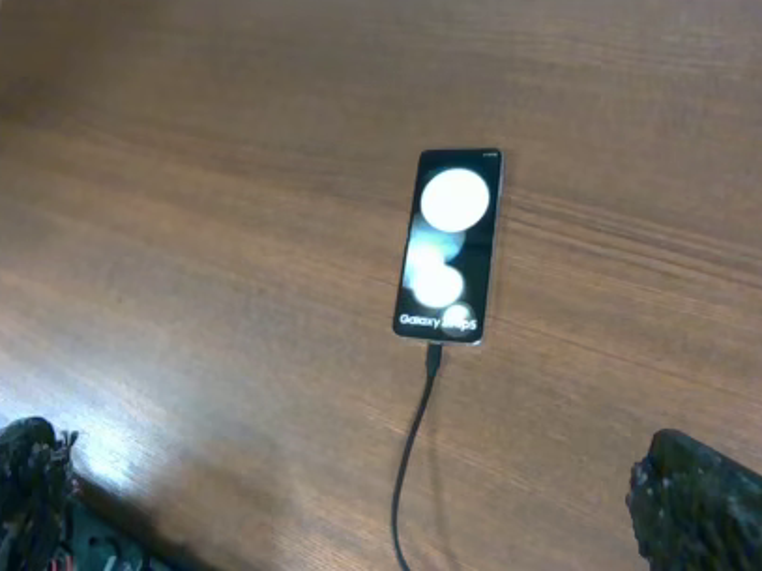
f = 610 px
Question: What is the depth value of the phone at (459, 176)?
(A) 29.0 cm
(B) 9.5 cm
(C) 16.6 cm
(D) 50.7 cm
Answer: (D)

Question: distance left right from fingers to the phone?
(A) left 8.3 cm
(B) right 8.3 cm
Answer: (B)

